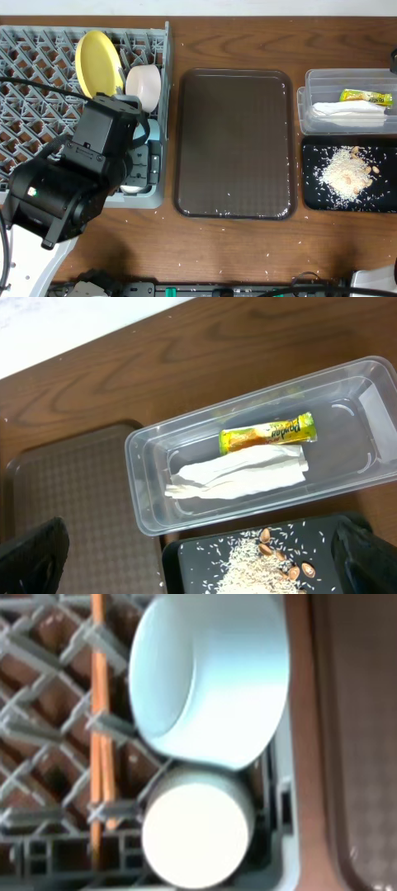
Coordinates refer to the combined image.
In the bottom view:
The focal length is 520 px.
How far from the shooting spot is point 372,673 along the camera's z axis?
0.378 meters

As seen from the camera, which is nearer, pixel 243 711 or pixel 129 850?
pixel 243 711

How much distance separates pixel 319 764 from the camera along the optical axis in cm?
37.6

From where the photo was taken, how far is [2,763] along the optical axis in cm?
39.2

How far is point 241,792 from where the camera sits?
0.300 m

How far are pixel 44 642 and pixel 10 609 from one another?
0.034 m

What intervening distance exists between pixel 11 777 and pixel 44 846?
54 mm

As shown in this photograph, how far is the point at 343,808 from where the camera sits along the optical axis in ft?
1.216

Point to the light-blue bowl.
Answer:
[212, 665]

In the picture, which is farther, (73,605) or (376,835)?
(73,605)

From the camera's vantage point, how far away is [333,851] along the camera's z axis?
369 millimetres

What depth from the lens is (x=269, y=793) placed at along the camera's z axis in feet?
1.007

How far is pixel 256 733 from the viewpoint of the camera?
11.12 inches

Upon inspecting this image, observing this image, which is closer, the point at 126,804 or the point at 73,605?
the point at 126,804

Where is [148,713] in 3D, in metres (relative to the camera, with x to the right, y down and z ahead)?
(-0.028, -0.017, 0.314)

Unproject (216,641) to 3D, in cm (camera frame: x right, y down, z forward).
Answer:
(1.0, -5.2, 26.8)

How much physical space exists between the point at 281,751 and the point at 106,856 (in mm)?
160

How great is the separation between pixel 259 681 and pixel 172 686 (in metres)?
0.049
